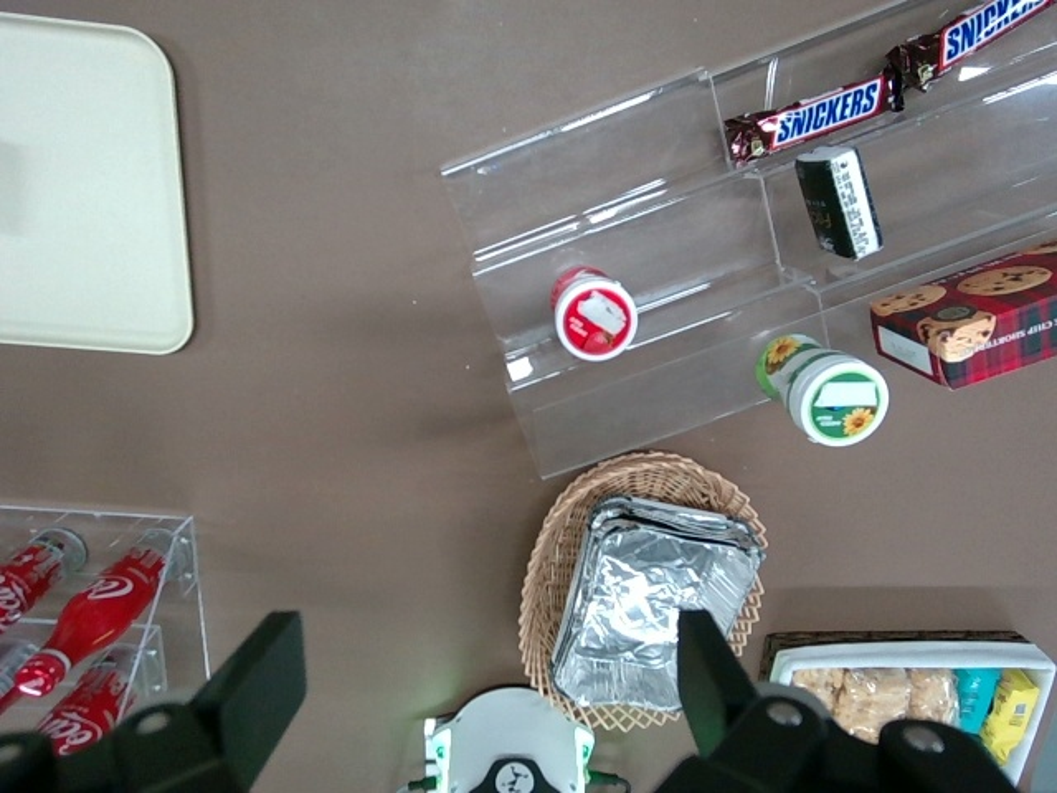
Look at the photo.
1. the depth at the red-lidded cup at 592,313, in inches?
16 in
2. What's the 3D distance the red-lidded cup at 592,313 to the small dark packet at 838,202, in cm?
17 cm
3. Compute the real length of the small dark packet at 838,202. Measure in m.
0.08 m
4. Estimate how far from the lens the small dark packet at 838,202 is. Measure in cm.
42 cm
